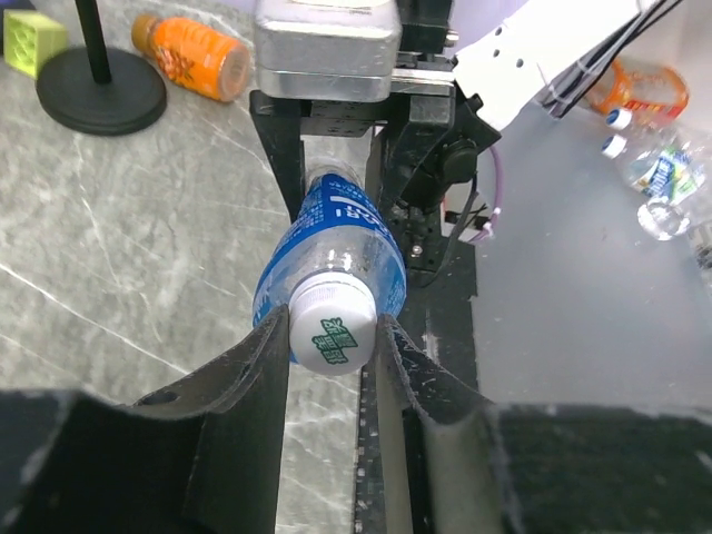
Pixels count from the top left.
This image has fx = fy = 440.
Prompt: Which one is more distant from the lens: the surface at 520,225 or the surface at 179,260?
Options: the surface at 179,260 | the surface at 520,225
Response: the surface at 520,225

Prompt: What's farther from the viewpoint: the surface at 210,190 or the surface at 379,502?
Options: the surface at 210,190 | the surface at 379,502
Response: the surface at 210,190

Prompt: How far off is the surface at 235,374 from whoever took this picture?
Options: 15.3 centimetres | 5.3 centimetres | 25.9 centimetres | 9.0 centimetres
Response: 9.0 centimetres

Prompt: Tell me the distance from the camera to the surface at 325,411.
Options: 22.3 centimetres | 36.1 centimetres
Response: 36.1 centimetres

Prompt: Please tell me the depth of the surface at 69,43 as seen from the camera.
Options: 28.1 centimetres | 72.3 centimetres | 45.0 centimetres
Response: 45.0 centimetres

